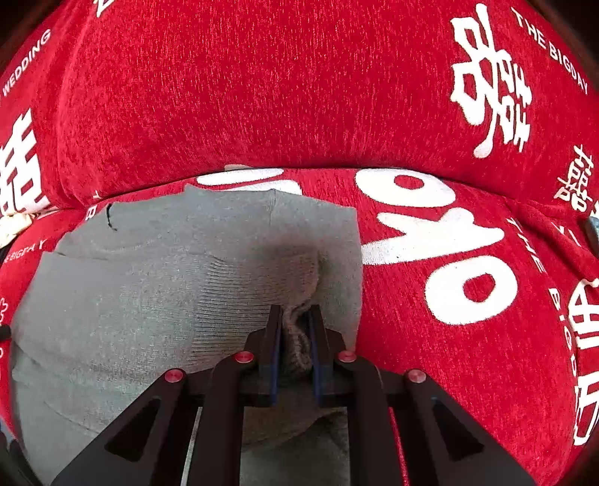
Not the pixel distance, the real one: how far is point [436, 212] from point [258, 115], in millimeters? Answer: Around 201 mm, point to point.
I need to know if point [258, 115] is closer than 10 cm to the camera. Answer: No
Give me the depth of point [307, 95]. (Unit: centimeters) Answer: That's 16.9 cm.
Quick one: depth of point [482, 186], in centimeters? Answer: Approximately 23.4 cm.
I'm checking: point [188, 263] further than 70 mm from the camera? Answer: Yes
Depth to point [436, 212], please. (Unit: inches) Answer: Around 8.0 in.
